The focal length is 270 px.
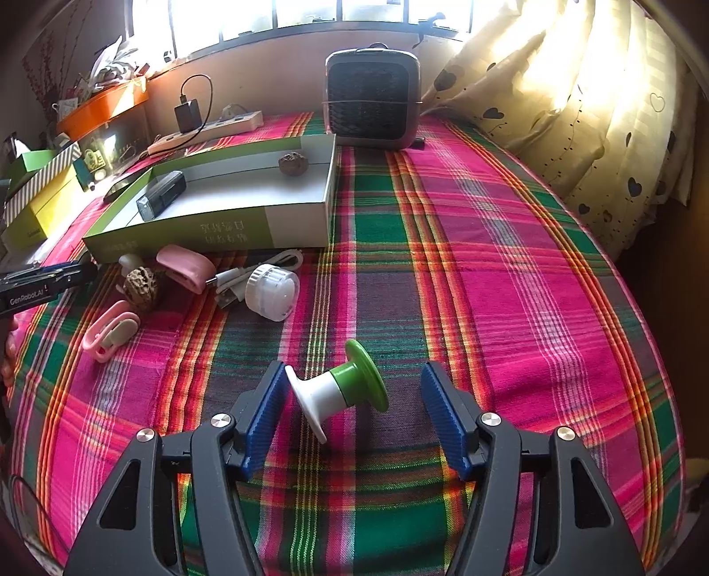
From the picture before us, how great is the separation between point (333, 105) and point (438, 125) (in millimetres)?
257

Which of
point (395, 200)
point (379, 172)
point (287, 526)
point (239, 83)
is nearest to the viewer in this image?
point (287, 526)

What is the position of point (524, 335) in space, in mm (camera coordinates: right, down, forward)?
(100, 22, 136)

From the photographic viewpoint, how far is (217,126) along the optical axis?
390 mm

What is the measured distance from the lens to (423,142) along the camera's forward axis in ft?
1.032

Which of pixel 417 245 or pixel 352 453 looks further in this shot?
pixel 417 245

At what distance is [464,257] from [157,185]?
0.306 m

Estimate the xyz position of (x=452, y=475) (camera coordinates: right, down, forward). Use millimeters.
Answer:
(43, 76, 93)

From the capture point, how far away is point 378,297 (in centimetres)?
15.6

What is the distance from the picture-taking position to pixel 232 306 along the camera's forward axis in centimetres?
15.3

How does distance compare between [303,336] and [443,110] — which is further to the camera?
[443,110]

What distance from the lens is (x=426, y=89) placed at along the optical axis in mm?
437

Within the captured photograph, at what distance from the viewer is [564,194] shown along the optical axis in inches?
18.17

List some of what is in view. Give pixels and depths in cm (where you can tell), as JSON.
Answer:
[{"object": "cable", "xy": [248, 273]}, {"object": "white cap", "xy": [271, 292], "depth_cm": 12.9}, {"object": "pink clip", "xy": [111, 334]}, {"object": "grey fan", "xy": [372, 103], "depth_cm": 25.5}, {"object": "plaid cloth", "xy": [509, 283], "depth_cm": 16.2}]

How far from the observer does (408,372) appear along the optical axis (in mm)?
127

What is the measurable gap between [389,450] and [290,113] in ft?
2.051

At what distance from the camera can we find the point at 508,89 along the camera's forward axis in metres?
0.332

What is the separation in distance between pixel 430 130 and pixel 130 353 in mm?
498
